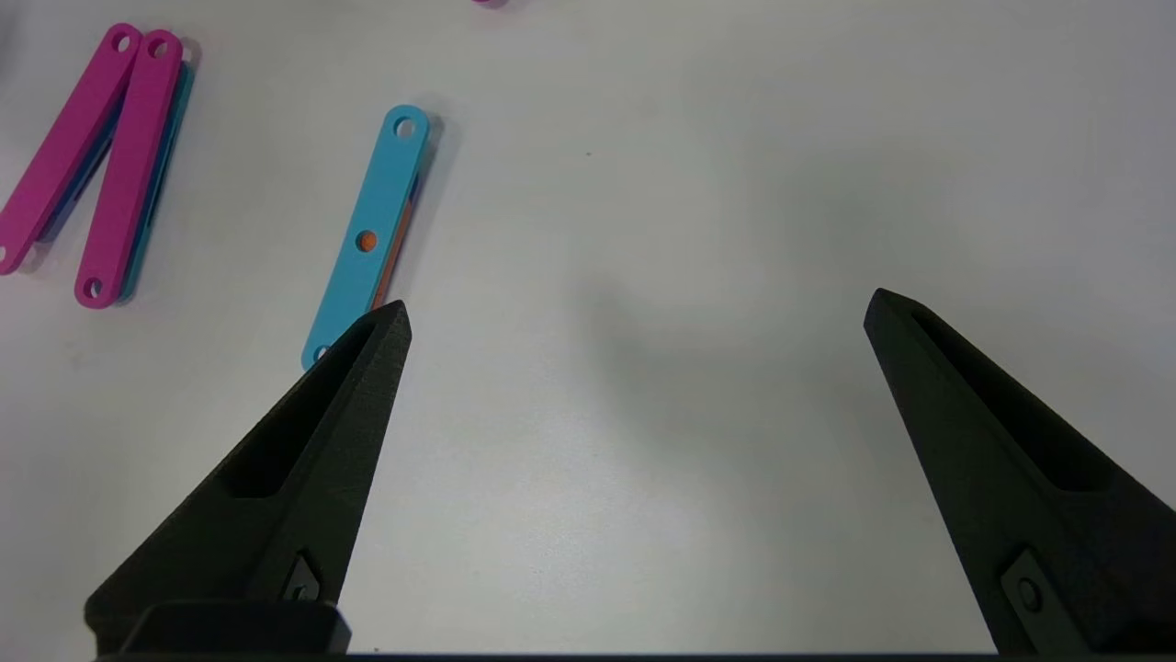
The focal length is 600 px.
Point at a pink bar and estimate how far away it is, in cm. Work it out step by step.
Position in the image: (124, 191)
Endpoints: (108, 164), (151, 175)
Span in pixels = sqrt((151 - 108)**2 + (175 - 164)**2) = 44 px
Physical span ~ 2.0 cm
Distance = focal length * physical span / span in pixels = 600 * 2.0 / 44 = 27.3 cm
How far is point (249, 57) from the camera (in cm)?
27.4
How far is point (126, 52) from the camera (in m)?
0.27
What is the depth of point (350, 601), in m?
0.24
